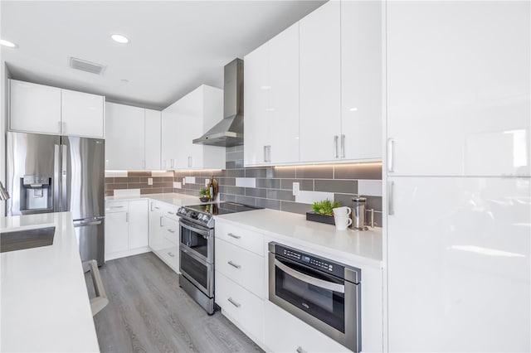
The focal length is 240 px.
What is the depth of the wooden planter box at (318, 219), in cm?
189.1
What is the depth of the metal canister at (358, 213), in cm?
165.9
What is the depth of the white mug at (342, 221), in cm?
164.7
